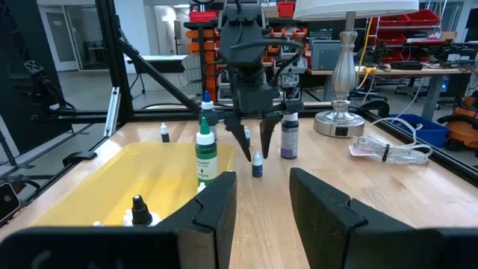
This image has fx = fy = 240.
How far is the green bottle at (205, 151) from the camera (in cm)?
36.6
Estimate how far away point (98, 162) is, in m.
0.496
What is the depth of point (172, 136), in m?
0.621
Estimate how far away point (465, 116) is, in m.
2.210
